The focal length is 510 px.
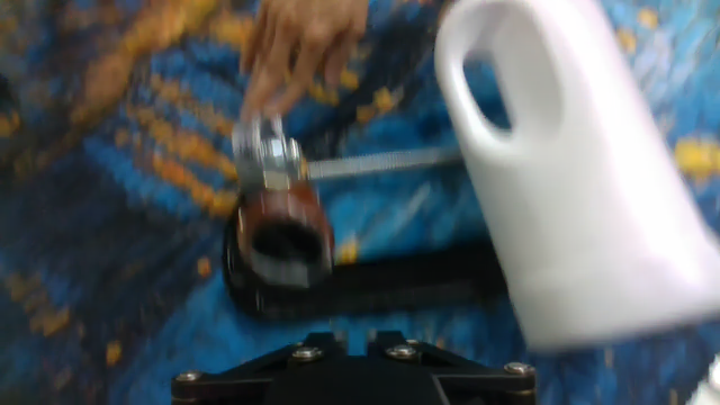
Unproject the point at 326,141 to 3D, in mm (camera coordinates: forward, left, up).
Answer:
(466, 34, 52)

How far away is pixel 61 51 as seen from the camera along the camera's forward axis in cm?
56.8

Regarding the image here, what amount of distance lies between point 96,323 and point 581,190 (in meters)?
0.399

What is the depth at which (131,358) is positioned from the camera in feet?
1.384

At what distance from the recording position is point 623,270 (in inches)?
11.07

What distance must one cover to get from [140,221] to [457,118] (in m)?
0.302

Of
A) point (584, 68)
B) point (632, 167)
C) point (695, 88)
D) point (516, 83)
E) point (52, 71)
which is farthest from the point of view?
point (52, 71)

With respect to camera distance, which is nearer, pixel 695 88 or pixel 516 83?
pixel 516 83

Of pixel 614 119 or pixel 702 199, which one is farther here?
pixel 702 199

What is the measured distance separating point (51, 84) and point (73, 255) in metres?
0.207

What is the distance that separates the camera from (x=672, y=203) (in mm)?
294

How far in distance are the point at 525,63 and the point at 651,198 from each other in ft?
0.393

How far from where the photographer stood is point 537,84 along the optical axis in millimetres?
338

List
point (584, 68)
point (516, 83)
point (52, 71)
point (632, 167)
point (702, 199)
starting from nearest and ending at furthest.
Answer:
point (632, 167), point (584, 68), point (516, 83), point (702, 199), point (52, 71)

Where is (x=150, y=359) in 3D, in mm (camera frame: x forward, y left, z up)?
(418, 175, -132)

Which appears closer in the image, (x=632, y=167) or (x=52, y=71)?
(x=632, y=167)

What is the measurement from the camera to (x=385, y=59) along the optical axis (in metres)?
0.492

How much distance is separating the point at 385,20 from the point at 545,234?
0.299 m

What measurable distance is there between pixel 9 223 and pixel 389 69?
39.7 cm

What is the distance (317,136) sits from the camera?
0.470 meters

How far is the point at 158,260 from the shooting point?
450 millimetres

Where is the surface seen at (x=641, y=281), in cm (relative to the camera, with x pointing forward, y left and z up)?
(27.8, -15.1, -4.6)

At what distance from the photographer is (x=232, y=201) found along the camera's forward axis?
18.08 inches
